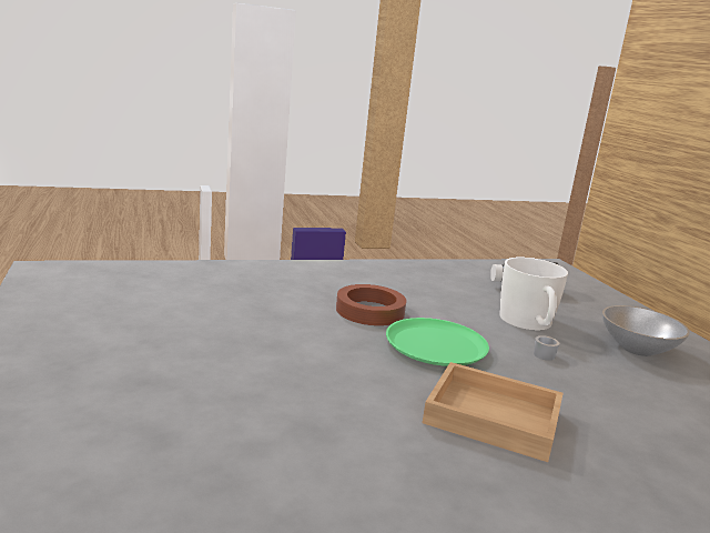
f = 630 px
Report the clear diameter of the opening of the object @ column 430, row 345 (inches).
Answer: 5
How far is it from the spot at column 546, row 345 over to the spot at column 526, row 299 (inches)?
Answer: 4
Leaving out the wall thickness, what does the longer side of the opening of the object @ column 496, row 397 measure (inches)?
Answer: 5
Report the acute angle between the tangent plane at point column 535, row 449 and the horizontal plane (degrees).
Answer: 90
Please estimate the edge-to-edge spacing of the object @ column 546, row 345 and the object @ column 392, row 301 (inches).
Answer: 8
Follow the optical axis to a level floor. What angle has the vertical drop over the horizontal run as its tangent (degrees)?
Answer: 19
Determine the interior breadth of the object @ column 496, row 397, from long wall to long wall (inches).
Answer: 4
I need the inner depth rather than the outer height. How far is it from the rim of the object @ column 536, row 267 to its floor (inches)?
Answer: 3
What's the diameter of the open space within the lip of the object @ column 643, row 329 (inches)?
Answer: 4
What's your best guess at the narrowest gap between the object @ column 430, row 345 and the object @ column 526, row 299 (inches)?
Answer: 4
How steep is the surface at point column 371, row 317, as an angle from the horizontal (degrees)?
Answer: 90
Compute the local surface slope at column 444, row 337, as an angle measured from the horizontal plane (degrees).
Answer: 0
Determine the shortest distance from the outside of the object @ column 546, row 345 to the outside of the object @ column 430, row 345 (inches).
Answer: 3
